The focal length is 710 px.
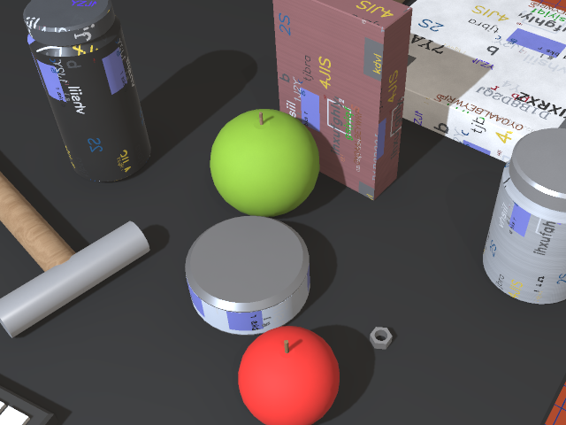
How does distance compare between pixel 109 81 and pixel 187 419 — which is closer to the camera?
pixel 187 419

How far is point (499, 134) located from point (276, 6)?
210 mm

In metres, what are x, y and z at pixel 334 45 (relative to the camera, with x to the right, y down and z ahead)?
(0.036, -0.115, 0.491)

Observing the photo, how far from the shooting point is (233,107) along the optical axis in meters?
0.657

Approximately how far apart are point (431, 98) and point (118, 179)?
0.269m

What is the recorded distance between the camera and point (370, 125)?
1.688 ft

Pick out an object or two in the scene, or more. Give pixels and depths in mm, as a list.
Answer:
- jar [89, 85]: 520 mm
- can [248, 274]: 476 mm
- box [516, 71]: 621 mm

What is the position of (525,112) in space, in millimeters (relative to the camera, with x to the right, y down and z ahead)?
(201, -83, 582)

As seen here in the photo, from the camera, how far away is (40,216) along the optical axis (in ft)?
1.782

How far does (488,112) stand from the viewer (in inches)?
22.98

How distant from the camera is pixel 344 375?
0.459m

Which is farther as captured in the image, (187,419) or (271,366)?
(187,419)

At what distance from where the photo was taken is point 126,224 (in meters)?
0.527

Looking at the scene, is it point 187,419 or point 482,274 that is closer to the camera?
point 187,419

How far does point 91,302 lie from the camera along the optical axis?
511mm

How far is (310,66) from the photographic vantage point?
52.1 centimetres

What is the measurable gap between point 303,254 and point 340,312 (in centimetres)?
4.9

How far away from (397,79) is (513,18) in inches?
9.79
